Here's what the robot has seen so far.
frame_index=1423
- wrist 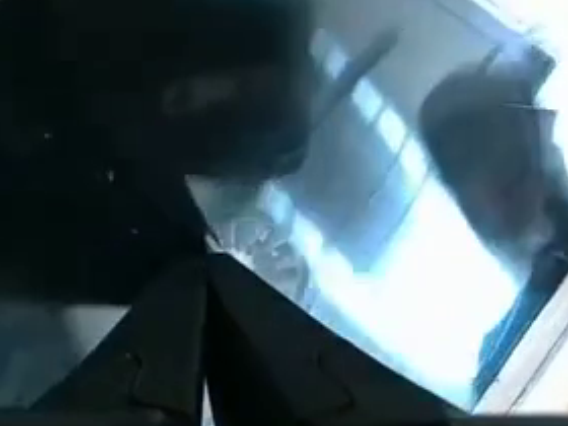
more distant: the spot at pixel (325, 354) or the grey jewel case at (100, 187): The grey jewel case at (100, 187).
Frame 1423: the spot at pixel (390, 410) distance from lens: 2.5 inches.
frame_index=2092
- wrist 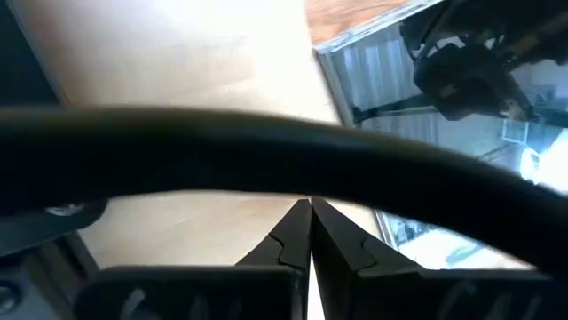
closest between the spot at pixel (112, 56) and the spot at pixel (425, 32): The spot at pixel (112, 56).
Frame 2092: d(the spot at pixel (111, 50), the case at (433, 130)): 5.2 inches.
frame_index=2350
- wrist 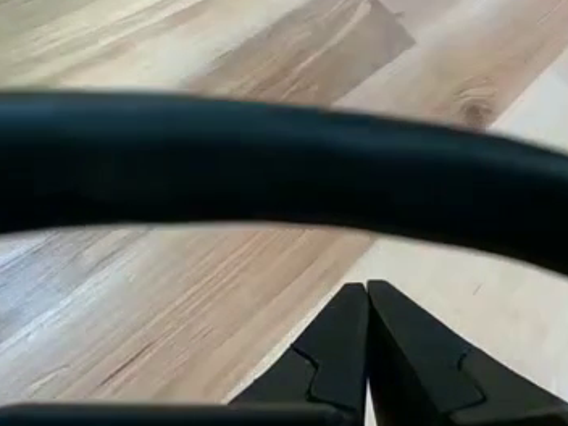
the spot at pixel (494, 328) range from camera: 6.7 inches.
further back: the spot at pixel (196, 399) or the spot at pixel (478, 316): The spot at pixel (478, 316).
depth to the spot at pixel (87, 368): 4.9 inches.
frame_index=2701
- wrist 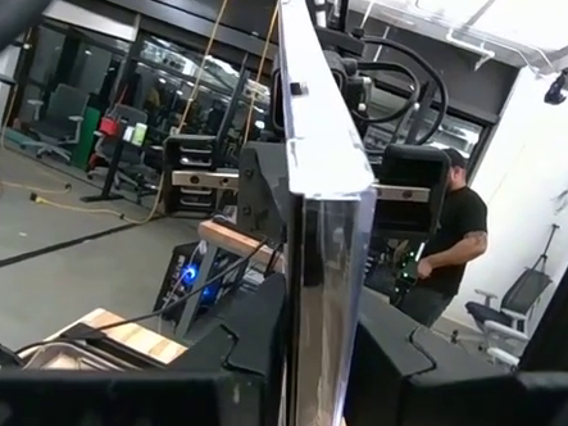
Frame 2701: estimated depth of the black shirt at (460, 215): 96.6 inches.
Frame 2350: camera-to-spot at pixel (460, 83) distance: 8.2 inches.
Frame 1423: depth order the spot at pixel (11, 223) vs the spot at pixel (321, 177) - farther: The spot at pixel (321, 177).
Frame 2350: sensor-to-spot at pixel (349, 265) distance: 6.3 inches.
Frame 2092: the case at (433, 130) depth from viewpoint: 5.3 inches.
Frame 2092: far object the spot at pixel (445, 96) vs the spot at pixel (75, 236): The spot at pixel (445, 96).
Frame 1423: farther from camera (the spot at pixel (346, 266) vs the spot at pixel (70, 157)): The spot at pixel (346, 266).
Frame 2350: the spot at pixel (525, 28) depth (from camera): 9.5 inches.
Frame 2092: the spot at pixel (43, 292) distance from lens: 3.6 inches.
